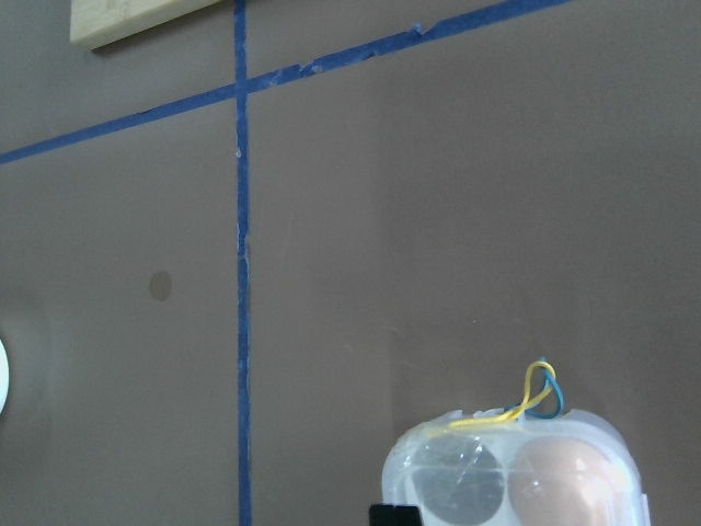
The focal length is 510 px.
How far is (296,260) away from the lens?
1.048ft

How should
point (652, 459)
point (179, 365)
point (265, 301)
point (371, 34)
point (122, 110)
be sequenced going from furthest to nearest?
point (122, 110), point (179, 365), point (265, 301), point (371, 34), point (652, 459)

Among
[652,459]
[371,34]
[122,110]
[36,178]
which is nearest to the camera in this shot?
[652,459]

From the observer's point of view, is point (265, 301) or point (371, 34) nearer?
point (371, 34)

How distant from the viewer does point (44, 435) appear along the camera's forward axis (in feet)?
1.402

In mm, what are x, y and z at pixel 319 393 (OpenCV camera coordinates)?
(-20, 80, 307)

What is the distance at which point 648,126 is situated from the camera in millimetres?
234

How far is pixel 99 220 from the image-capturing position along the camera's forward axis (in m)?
0.408

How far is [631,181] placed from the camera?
0.774 feet

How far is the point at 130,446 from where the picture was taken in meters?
0.378

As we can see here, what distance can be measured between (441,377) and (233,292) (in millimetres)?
151

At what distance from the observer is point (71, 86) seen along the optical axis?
17.08 inches

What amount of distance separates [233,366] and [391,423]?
11.6cm

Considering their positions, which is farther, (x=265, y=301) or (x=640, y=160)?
(x=265, y=301)

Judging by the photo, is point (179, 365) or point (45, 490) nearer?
point (179, 365)

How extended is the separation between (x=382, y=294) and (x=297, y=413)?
9.4 cm

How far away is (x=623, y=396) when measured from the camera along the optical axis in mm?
233

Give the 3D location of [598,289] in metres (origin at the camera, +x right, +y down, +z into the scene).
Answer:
(0.117, 0.014, 0.240)

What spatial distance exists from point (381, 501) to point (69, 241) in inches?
12.87

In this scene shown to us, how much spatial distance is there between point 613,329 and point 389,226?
12.6 centimetres

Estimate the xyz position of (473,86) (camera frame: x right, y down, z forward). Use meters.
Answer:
(0.066, -0.094, 0.273)

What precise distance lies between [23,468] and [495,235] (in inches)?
17.52

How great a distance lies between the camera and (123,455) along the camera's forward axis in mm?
381
